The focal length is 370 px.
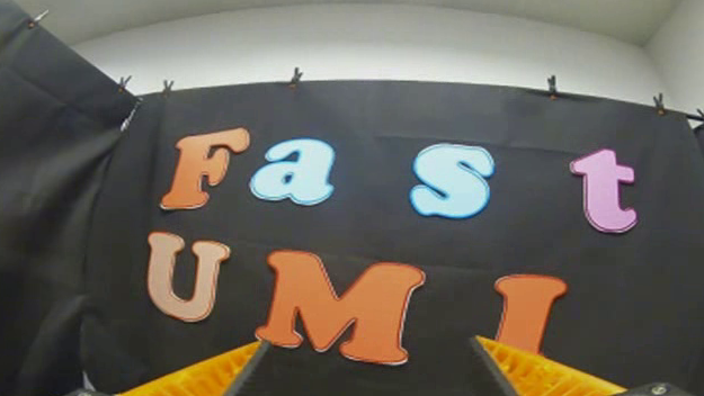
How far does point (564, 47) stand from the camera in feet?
6.455

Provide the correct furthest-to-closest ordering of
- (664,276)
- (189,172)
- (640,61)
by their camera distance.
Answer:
(640,61) > (189,172) > (664,276)

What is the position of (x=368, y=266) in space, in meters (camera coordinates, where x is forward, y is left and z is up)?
(0.846, -0.039, -0.182)

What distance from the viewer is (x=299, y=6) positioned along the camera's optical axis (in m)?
2.183

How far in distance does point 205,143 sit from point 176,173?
0.461 ft

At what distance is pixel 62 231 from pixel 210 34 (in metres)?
1.846

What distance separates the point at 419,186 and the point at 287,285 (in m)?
0.422

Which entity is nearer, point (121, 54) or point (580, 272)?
point (580, 272)

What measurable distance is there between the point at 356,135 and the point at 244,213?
38.0cm

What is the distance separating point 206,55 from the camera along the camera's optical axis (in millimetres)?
2108

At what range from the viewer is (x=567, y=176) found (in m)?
0.838

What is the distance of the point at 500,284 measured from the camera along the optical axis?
773 mm

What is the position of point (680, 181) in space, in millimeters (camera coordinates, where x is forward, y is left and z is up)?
(775, -976, 76)

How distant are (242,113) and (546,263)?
3.211ft

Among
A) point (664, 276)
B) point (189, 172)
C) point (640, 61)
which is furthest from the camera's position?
point (640, 61)

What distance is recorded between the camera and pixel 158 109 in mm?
1171

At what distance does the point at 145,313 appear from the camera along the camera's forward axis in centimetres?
96.2

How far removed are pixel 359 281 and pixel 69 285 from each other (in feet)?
3.424

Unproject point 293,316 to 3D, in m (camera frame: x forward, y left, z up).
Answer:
(0.826, 0.142, -0.321)

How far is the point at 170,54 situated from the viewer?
2.156 meters

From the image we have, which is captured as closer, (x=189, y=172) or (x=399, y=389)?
(x=399, y=389)

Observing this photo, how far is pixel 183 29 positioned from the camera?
7.297 feet

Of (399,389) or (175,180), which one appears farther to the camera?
(175,180)
